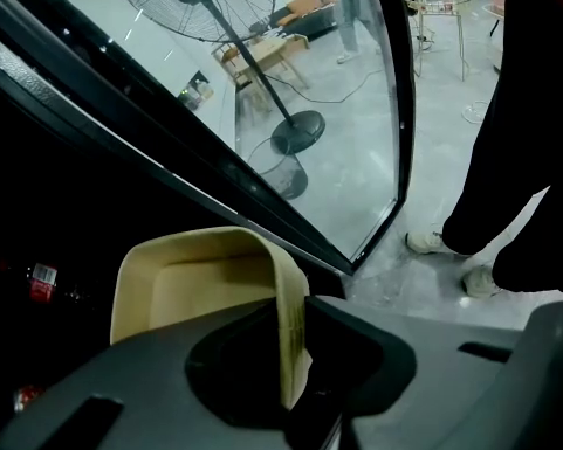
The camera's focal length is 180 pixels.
Tell me the distance from the viewpoint to the spot at (371, 282). Answer in meters. Just the number.
0.642

Is the spot at (434, 168) or the spot at (438, 300) the nearer one?
spot at (438, 300)

what is the distance from camera to the spot at (417, 67) minus the distance to the spot at (403, 257)
Answer in meters. Just the number.
0.184

Find the real distance, not the image one, between the spot at (403, 257) and the spot at (371, 282). Answer in meters. Just the number.
0.159

Distance between the spot at (434, 254) and the spot at (404, 284) please
Answer in meters. Just the number.
0.169

In three-dimensional space, how far apart are the spot at (434, 168) and the spot at (438, 300) (meters)? Just the number.
0.571

Please tell me the depth of the spot at (434, 254) as seen from the camera. Answer in meters. Just the number.
0.544

